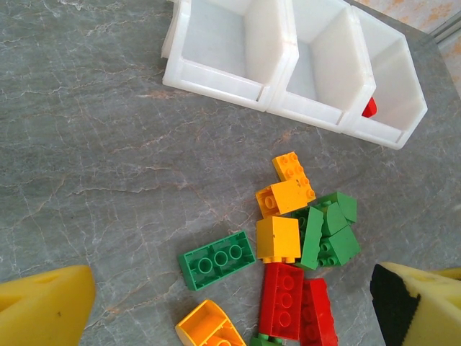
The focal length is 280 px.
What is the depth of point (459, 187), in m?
0.527
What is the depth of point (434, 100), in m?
0.602
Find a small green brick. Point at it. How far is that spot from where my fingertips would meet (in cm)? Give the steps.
Where the fingertips would meet: at (230, 278), depth ≈ 9.4 cm
Small green brick: at (311, 223), depth ≈ 29.7 cm
Forward = object depth − fingertip depth = 29.7 − 9.4 = 20.3 cm
Right of the fingertips ≈ 8.7 cm
Down from the fingertips ≈ 1.8 cm
Distance = √(forward² + right² + down²) = √(20.3² + 8.7² + 1.8²) = 22.2 cm
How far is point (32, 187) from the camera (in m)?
0.223
